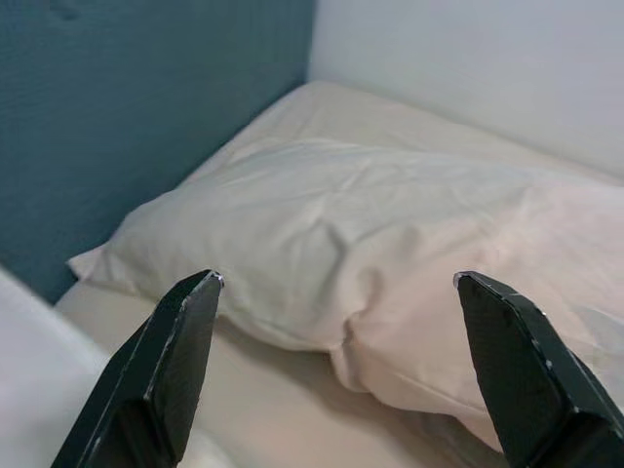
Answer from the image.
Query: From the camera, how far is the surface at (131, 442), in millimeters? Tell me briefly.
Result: The surface at (131, 442) sits 67 mm from the camera.
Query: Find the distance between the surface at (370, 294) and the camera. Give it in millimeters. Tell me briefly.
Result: The z-distance from the camera to the surface at (370, 294) is 322 mm.
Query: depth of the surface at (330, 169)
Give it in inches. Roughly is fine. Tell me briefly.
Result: Looking through the camera, the surface at (330, 169) is about 17 in away.
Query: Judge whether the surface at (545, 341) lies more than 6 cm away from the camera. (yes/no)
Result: Yes
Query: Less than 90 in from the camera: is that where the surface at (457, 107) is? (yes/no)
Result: Yes
